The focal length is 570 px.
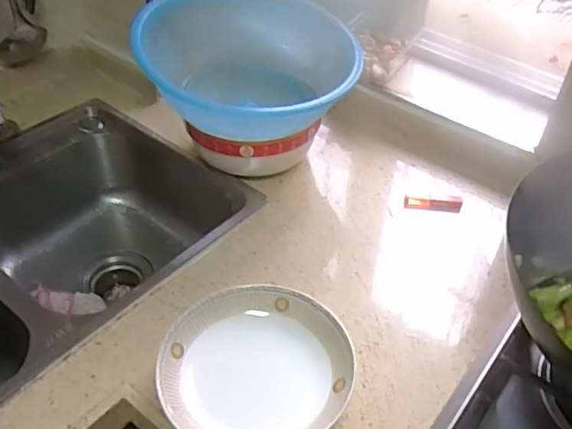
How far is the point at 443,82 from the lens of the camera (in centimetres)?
100.3

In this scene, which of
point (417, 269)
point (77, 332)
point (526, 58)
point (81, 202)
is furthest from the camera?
point (526, 58)

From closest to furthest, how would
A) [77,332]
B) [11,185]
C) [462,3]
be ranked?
[77,332] < [11,185] < [462,3]

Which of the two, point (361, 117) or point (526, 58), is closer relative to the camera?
point (361, 117)

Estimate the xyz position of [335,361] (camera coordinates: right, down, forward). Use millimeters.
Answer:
(52, 151, 593)

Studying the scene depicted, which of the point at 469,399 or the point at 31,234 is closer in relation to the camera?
the point at 469,399

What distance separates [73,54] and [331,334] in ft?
2.550

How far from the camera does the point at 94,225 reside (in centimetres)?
100.4

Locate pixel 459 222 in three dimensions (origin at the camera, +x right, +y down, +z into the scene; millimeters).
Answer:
(240, 11, 788)

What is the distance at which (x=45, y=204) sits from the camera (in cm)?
94.1

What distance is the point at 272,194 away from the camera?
823 millimetres

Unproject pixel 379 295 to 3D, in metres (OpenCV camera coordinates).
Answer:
(0.113, 0.098, 0.694)

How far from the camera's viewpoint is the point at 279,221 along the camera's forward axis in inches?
30.73

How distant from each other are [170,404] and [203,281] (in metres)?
0.184

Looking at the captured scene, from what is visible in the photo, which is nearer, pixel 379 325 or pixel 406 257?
pixel 379 325

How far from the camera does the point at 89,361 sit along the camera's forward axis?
616mm

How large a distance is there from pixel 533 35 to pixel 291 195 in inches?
34.59

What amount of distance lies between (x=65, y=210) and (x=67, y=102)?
19.5 cm

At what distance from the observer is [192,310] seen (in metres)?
0.622

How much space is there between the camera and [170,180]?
3.120 ft

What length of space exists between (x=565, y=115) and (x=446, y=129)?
0.635 feet

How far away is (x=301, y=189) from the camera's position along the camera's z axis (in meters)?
0.835

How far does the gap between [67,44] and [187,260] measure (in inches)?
22.79
